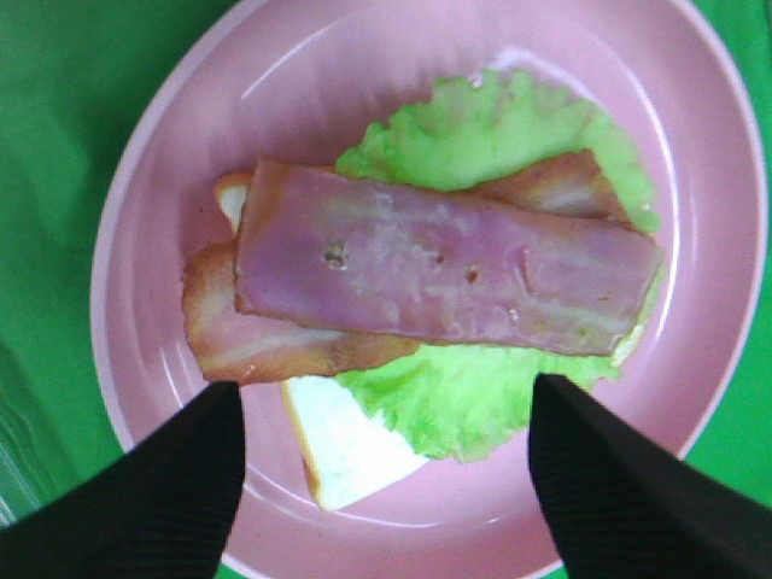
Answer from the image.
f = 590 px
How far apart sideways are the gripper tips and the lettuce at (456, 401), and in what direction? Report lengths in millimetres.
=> 24 to the right
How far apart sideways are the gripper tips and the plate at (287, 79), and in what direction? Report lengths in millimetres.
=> 25 to the left
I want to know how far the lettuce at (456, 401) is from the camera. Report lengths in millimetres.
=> 190
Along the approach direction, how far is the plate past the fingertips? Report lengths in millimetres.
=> 72
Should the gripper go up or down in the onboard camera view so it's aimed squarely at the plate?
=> up
